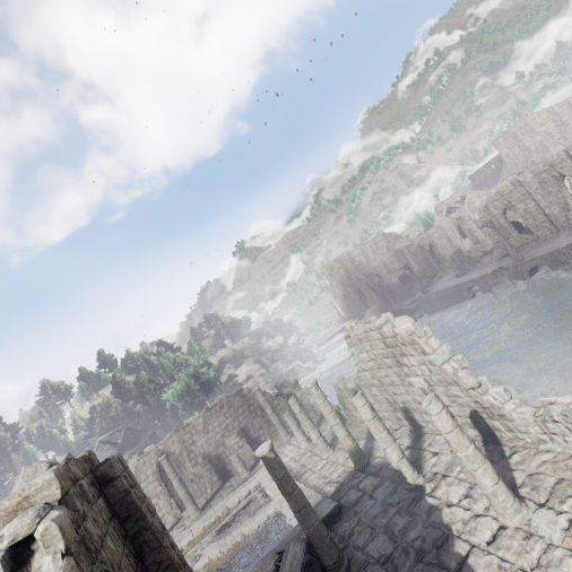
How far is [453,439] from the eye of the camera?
898 centimetres

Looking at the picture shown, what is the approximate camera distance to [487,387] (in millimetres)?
11647

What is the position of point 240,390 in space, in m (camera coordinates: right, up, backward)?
(-3.42, -7.69, -27.21)

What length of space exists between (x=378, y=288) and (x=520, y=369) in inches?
1680

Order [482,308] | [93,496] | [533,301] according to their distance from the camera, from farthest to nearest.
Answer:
[482,308] > [533,301] > [93,496]

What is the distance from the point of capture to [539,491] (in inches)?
365

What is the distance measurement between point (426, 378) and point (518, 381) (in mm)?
11536

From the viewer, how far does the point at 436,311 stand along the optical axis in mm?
45061

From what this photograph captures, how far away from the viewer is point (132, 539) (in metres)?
6.68

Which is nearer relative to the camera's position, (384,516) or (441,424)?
(441,424)

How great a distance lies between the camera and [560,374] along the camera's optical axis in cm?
1923

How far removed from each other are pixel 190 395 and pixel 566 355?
182ft

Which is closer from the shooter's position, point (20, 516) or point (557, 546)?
point (20, 516)

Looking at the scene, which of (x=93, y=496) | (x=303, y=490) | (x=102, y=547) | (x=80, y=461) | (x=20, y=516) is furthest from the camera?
(x=303, y=490)

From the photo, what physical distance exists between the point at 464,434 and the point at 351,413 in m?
11.8

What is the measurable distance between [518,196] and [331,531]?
37256 millimetres

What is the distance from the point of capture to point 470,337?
104 ft

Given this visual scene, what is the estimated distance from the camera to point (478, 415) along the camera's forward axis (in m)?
12.0

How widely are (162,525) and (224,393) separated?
19494 mm

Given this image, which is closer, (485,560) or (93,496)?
(93,496)

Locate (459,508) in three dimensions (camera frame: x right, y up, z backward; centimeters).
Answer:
(472, -603, -1034)

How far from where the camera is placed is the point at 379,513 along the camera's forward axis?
12111 millimetres

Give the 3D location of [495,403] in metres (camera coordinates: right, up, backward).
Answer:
(6.36, -3.53, -11.35)
